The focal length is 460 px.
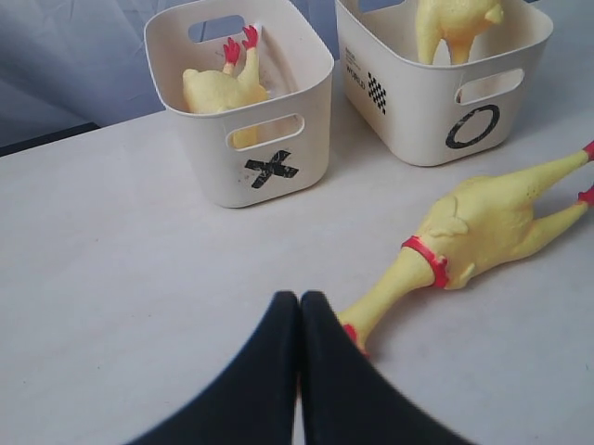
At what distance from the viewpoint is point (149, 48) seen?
51.6 cm

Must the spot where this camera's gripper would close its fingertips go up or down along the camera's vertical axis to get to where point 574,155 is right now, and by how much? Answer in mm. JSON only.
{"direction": "up", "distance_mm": 74}

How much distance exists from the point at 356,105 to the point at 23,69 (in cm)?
57.4

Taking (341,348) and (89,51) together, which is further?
(89,51)

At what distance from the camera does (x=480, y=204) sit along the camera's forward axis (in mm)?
395

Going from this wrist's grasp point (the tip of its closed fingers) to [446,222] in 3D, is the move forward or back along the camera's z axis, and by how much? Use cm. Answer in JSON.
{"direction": "forward", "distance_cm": 27.1}

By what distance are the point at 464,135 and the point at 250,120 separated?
9.78 inches

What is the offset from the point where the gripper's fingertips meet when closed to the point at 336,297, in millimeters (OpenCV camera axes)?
(38, 60, 320)

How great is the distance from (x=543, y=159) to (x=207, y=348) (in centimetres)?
43.1

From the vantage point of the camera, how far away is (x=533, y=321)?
40.7 centimetres

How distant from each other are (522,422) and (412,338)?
0.328 ft

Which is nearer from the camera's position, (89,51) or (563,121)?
(563,121)

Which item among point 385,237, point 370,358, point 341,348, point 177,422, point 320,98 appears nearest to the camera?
point 177,422

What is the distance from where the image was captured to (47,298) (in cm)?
46.6

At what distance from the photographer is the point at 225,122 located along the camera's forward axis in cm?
42.2

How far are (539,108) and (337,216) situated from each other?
1.058 feet

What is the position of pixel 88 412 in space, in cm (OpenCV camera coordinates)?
(-17.3, 17.6, 38.6)

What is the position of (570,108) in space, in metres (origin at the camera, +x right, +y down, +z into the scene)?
(0.357, -0.122, 0.600)

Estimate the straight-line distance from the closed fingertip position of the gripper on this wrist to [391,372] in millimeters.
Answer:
300

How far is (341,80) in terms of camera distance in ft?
2.258

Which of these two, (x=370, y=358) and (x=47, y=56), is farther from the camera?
(x=47, y=56)

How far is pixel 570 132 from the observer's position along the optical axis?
1.866 feet

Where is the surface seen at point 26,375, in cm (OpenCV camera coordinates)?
(-24.0, 15.5, 41.2)

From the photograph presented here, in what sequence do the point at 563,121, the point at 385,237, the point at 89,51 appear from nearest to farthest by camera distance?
the point at 385,237
the point at 563,121
the point at 89,51

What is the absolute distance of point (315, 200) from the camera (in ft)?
1.727

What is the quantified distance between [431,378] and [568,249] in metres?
0.199

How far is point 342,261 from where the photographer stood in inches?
18.35
